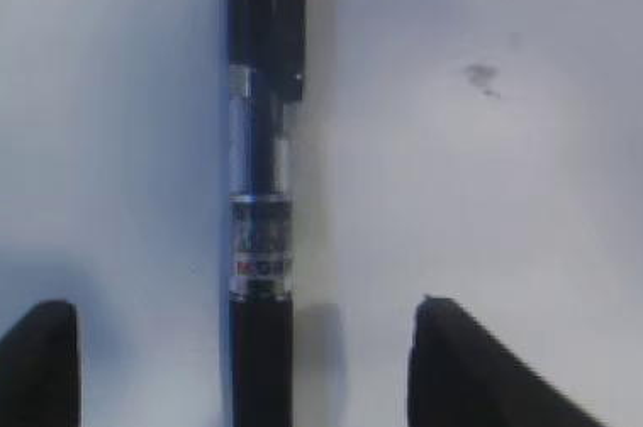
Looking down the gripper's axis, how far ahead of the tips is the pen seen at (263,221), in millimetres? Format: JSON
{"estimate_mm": 26}
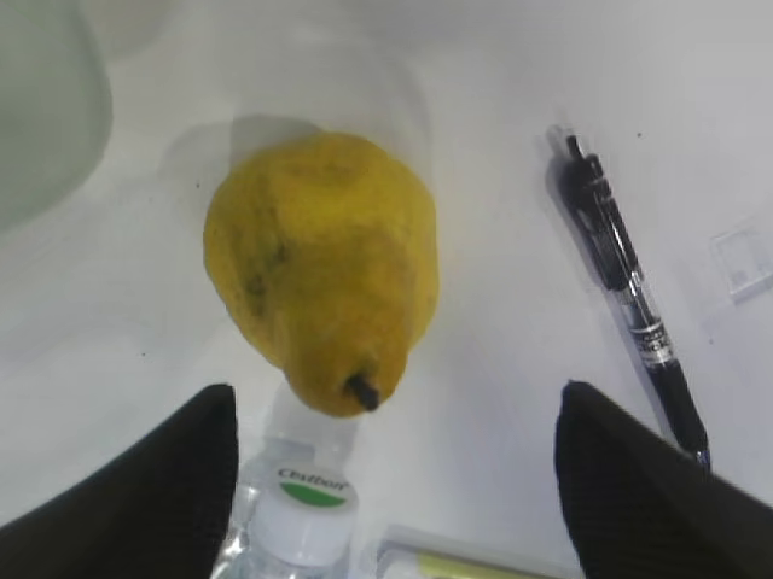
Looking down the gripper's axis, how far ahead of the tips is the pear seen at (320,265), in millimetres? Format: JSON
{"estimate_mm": 27}
